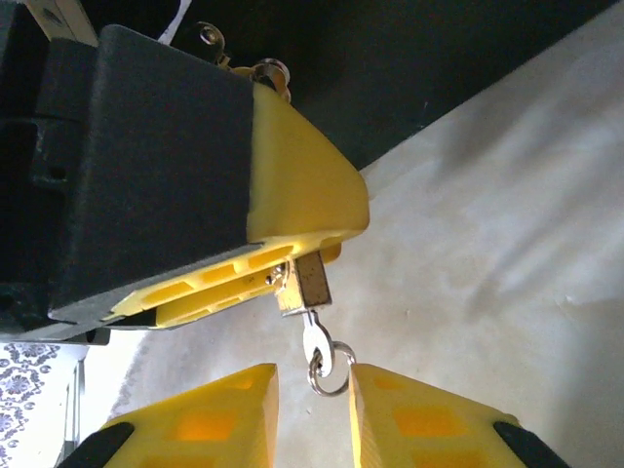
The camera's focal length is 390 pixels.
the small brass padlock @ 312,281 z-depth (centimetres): 9.5
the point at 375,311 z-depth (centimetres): 12.8
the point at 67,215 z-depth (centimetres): 6.8
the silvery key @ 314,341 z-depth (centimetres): 10.0
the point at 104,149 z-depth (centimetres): 7.0
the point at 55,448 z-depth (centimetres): 51.8
